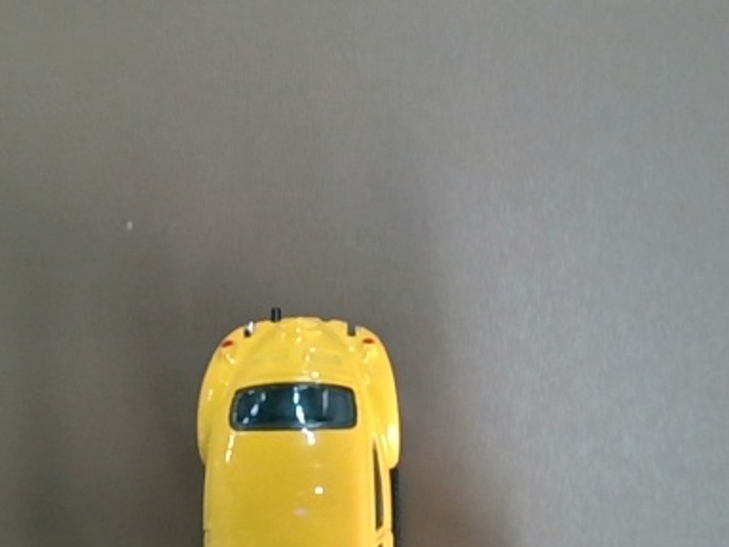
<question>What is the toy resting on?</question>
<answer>A plain grey-brown surface</answer>
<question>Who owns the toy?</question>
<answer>The photo can't show who owns it.</answer>
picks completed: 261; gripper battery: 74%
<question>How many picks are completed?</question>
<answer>261 picks have been completed.</answer>
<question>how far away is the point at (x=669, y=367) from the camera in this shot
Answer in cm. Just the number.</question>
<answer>17.7</answer>
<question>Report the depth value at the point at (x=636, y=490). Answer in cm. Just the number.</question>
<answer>17.4</answer>
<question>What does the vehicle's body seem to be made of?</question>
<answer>Glossy painted metal or plastic</answer>
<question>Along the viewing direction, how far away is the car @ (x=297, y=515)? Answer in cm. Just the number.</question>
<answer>13.9</answer>
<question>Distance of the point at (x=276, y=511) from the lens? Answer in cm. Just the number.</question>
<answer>13.9</answer>
